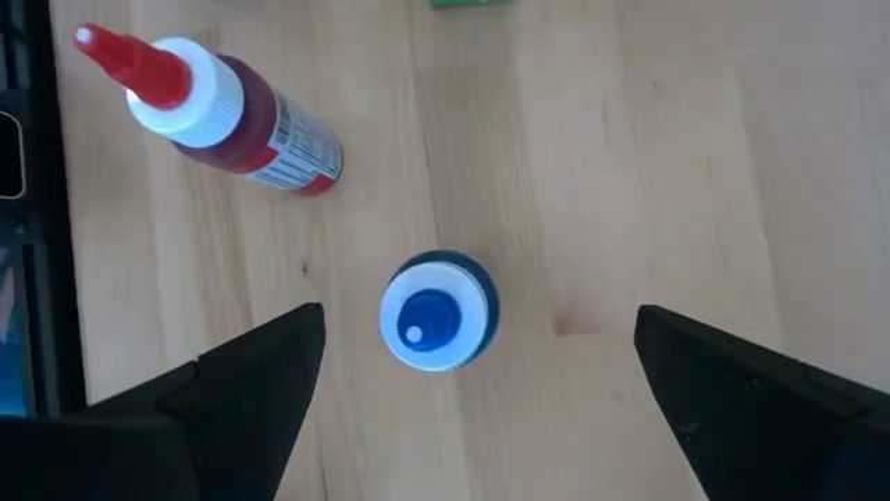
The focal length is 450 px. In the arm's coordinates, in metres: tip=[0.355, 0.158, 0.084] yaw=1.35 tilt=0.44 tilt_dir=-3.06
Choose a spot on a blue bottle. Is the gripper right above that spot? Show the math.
Blue bottle: pixel (438, 306)
Going straight down, the gripper lands at: (487, 323)
Offset right in the picture: about -0.010 m
Offset up in the picture: about 0.004 m
Picture right, in the arm's axes = (cos(yaw), sin(yaw)) = (cos(1.35), sin(1.35)) = (0.219, 0.976)
Picture up, in the arm's axes = (-sin(yaw), cos(yaw)) = (-0.976, 0.219)
Move = offset right * picture right + offset up * picture up = -0.010 * (0.219, 0.976) + 0.004 * (-0.976, 0.219) = (-0.006, -0.009) m
New position = tip + move = (0.355, 0.158) + (-0.006, -0.009) = (0.349, 0.149) m
Distance to move = sqrt((-0.006)^2 + (-0.009)^2) = 0.011 m
Lined up (within 0.02 m)? 0.011 < 0.02, so yes
